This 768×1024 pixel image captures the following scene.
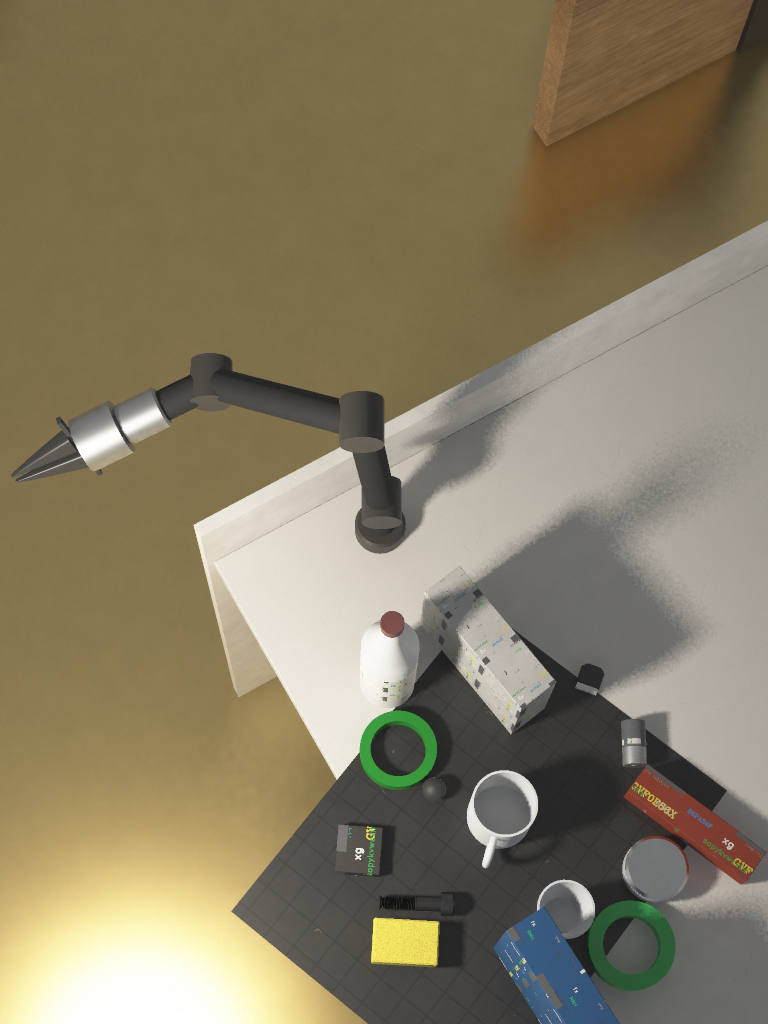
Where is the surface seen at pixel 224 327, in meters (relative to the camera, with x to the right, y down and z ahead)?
(-0.314, -0.363, 3.579)

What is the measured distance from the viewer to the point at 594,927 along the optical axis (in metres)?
2.393

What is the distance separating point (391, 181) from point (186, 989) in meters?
1.631

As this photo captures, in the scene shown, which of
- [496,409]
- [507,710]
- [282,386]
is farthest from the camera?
[496,409]

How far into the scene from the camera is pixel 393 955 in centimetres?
236.2

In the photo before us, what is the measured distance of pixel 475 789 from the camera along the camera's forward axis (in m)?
2.375

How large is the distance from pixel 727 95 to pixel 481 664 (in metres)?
1.843

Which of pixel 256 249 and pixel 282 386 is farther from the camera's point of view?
pixel 256 249

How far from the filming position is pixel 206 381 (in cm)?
233.9

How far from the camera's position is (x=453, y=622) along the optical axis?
2391 mm

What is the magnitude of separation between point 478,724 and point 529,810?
0.139m

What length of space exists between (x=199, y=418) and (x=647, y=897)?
1.487m

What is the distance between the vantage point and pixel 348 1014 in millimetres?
3155

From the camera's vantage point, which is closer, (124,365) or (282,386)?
(282,386)

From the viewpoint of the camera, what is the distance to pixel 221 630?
293.2 centimetres

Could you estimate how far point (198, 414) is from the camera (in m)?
3.517

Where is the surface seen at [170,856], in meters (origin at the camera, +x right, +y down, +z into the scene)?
(-0.380, 0.613, 3.238)
